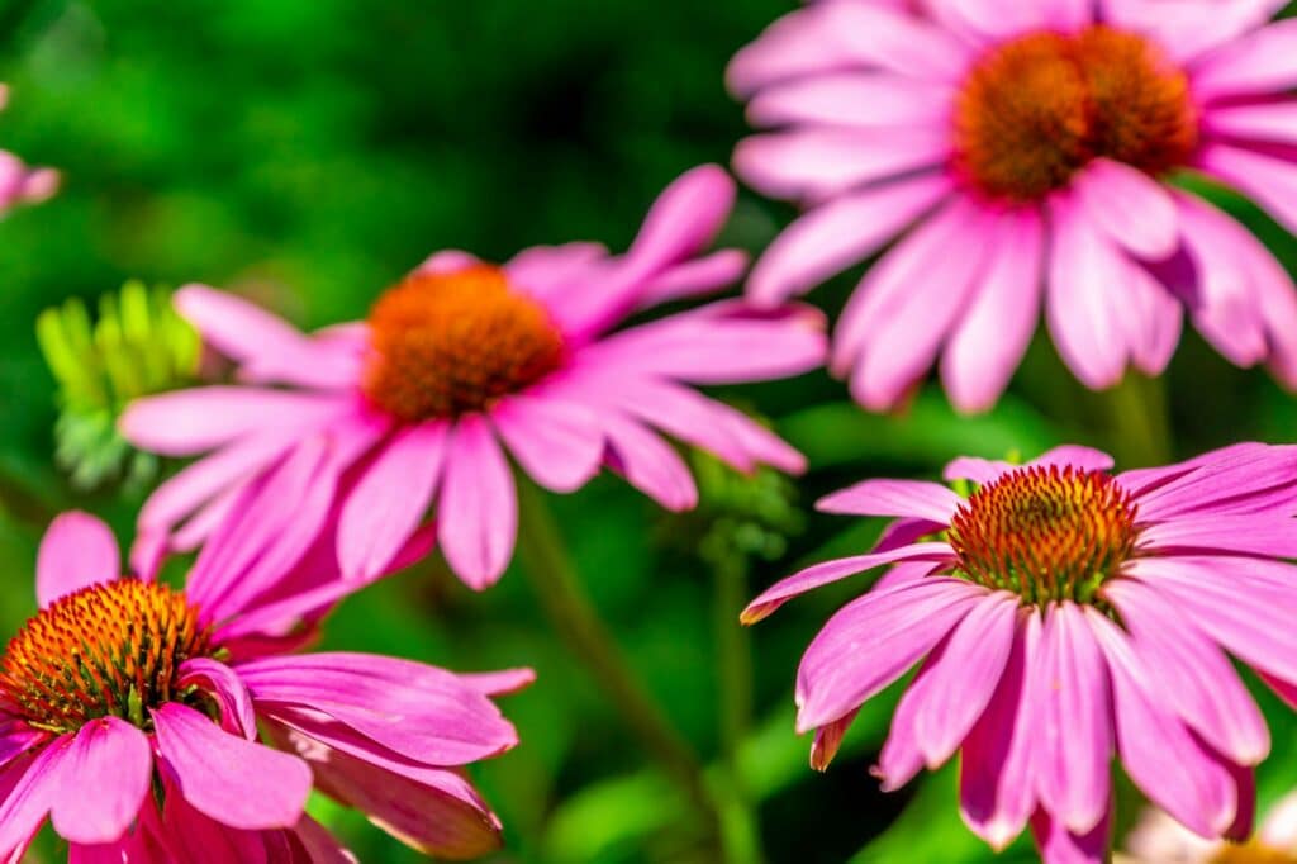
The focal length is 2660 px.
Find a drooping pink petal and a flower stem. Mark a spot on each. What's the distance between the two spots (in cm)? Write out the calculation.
Drooping pink petal: pixel (388, 702), depth ≈ 34.3 cm
Flower stem: pixel (603, 649), depth ≈ 41.8 cm
Offset in the image plane ≈ 2.7 cm
Depth offset = 41.8 - 34.3 = 7.5 cm
Straight-line distance = √(offset in the image plane² + depth offset²) = √(2.7² + 7.5²) = 8.0 cm
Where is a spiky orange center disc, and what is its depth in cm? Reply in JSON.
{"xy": [1069, 110], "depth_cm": 44.9}
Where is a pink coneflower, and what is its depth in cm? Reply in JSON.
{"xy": [485, 389], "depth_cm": 44.1}
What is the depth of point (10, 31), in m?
0.449
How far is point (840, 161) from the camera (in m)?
0.483
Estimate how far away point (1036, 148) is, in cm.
45.5
